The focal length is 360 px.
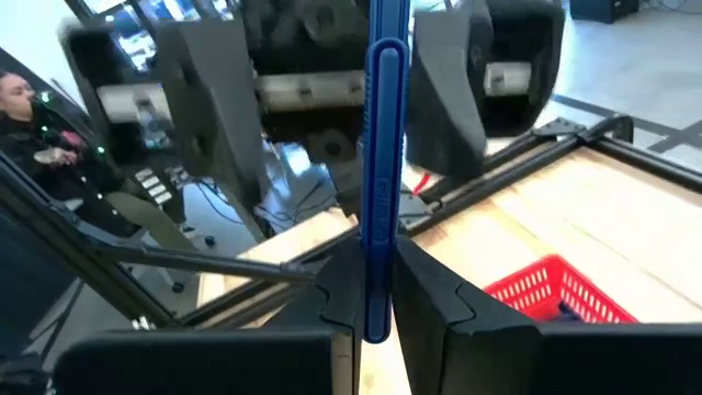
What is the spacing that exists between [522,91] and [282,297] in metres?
0.508

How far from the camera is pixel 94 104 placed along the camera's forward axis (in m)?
0.135

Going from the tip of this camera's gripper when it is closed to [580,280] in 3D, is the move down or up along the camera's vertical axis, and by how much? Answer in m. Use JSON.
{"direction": "down", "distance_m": 0.070}

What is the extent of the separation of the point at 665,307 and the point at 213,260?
0.539 metres

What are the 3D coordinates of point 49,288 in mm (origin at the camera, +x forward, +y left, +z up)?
(2830, 2392, -739)

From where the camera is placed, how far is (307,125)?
152 millimetres

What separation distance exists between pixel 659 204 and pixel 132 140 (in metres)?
0.584

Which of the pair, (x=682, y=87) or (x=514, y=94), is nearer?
(x=514, y=94)

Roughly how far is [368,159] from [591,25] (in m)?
3.871

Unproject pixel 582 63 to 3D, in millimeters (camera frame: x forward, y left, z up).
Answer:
(2650, -1749, 991)

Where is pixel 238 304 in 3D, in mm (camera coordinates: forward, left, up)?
(607, 188, -185)

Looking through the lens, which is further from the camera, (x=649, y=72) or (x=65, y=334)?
(x=65, y=334)

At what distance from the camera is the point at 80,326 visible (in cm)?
245.7

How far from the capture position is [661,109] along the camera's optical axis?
1955 millimetres

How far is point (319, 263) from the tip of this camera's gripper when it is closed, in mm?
493

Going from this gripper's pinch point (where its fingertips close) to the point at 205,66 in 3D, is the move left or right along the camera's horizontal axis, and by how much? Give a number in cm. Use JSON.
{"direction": "left", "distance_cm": 5.3}

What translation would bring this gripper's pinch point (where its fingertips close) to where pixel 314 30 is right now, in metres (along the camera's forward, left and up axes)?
(0.027, 0.024, 0.082)

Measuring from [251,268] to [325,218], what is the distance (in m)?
0.217

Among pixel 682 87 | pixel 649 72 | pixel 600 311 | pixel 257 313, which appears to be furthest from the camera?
pixel 649 72

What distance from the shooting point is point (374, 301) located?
98 millimetres

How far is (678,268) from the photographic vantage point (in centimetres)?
39.0

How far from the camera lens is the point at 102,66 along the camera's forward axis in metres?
0.134

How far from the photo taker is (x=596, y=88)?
235.0 centimetres

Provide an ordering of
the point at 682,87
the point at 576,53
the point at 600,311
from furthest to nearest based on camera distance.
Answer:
the point at 576,53
the point at 682,87
the point at 600,311

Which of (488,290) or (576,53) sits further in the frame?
(576,53)

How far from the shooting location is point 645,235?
1.426 feet

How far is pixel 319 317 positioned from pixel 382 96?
0.048 metres
